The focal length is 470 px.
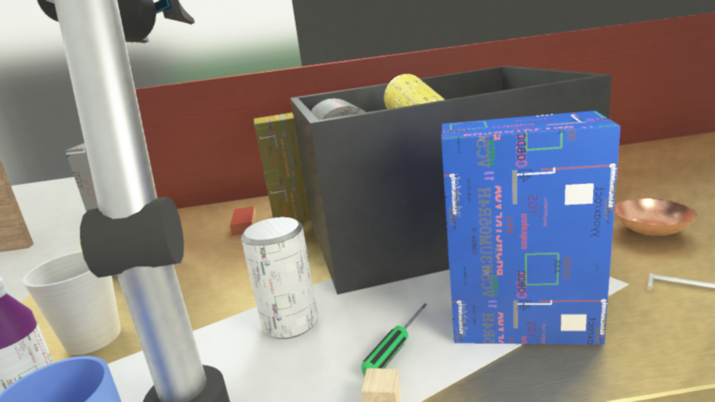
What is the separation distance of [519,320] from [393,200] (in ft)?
0.654

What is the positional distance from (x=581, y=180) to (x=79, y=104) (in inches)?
15.63

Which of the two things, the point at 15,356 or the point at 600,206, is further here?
the point at 15,356

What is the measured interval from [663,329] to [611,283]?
89 millimetres

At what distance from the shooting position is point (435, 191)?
579mm

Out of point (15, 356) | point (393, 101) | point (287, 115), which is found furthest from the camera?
point (287, 115)

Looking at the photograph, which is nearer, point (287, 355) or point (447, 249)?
point (287, 355)

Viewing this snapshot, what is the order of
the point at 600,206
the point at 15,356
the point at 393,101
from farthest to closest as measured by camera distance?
1. the point at 393,101
2. the point at 15,356
3. the point at 600,206

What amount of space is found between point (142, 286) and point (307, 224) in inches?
19.01

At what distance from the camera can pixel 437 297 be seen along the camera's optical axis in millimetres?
560

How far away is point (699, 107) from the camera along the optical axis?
107.6 cm

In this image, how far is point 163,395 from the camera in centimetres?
39.1

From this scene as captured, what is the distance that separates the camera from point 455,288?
1.490 feet

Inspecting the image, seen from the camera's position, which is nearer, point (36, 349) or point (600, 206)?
point (600, 206)

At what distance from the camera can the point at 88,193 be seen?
0.678 meters

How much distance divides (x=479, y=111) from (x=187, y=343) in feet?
1.318

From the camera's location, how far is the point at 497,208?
0.418 m

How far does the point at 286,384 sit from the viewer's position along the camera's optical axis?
0.451 meters

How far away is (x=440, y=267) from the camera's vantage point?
2.019 ft

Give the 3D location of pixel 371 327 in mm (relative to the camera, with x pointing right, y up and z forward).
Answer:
(15, -140, 521)

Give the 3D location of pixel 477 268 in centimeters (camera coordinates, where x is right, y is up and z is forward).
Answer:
(11.3, -6.4, 44.3)

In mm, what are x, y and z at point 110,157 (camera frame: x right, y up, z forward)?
(-177, 31, 337)

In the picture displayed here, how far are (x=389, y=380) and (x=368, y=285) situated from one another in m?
0.207
